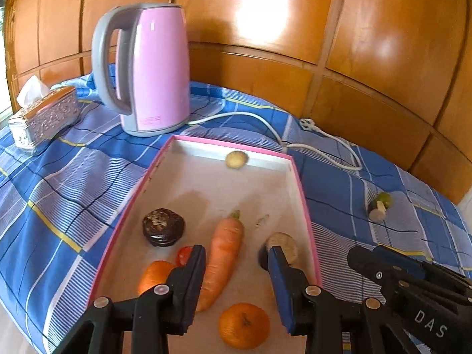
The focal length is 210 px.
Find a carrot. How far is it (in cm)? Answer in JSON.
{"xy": [224, 250], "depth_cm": 17.6}
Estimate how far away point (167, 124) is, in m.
0.336
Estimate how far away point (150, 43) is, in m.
0.227
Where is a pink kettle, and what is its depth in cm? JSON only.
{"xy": [147, 70], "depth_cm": 25.5}
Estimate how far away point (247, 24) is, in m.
0.346
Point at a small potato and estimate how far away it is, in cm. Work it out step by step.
Pixel: (235, 159)
Edge pixels: (226, 155), (245, 164)
Span in the image = sqrt((245 - 226)^2 + (164 - 155)^2) = 21 px
Physical span ≈ 3.1 cm
Distance from the camera = focal length * physical span / span in the image = 210 * 3.1 / 21 = 31.0 cm
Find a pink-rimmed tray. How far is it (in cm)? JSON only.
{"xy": [274, 197], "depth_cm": 27.2}
